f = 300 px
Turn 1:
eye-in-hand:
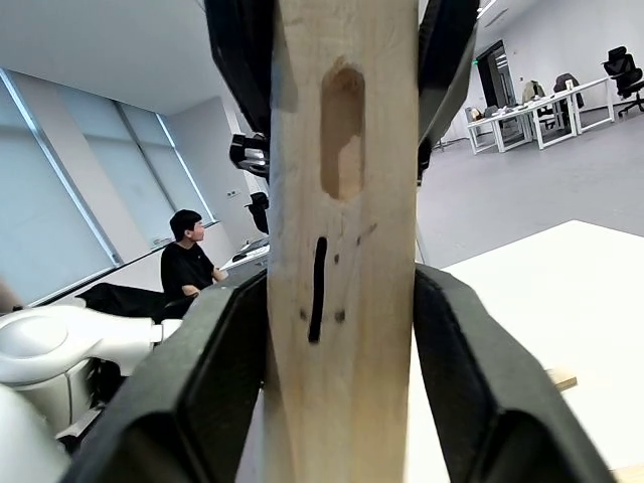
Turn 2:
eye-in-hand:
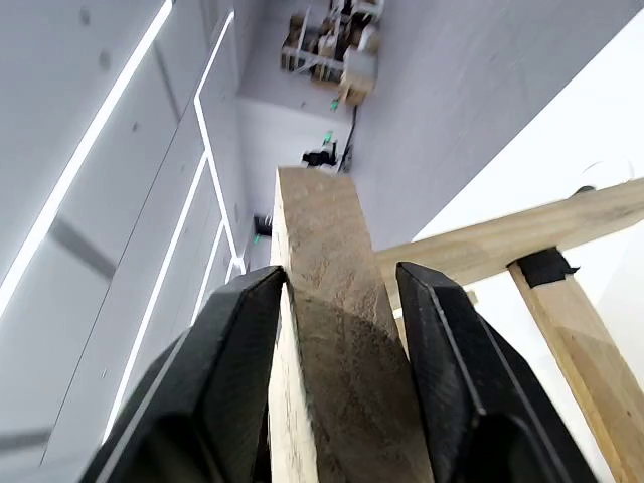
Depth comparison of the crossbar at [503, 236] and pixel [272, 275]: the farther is the crossbar at [503, 236].
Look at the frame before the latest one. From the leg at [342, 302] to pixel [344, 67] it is 59mm.
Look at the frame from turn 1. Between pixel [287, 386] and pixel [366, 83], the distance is 81mm.
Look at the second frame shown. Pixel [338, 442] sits 78mm from the camera.
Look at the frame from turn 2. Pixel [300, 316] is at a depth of 87mm.
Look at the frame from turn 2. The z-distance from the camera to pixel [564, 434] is 58mm.
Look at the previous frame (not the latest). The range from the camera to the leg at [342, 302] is 79mm.
